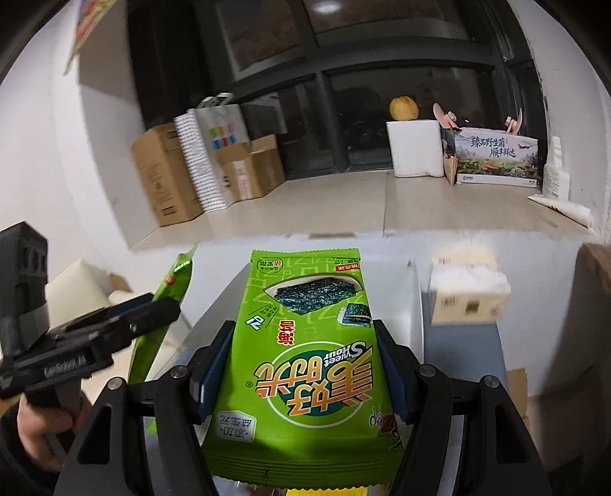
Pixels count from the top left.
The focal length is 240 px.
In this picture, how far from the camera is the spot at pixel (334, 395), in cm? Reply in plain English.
The spot at pixel (334, 395) lies at roughly 7.7 centimeters from the camera.

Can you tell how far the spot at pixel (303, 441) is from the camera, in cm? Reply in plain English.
The z-distance from the camera to the spot at pixel (303, 441) is 6.4 centimeters.

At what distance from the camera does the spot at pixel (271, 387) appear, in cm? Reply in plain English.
Relative to the camera, the spot at pixel (271, 387) sits at a depth of 8.1 centimeters.

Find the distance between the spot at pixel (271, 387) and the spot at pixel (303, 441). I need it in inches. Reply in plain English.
The estimated distance from the spot at pixel (303, 441) to the spot at pixel (271, 387) is 1.0 inches.

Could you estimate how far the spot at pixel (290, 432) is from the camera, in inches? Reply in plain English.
From the viewpoint of this photo, the spot at pixel (290, 432) is 2.6 inches away.

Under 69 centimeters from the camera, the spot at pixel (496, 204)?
yes

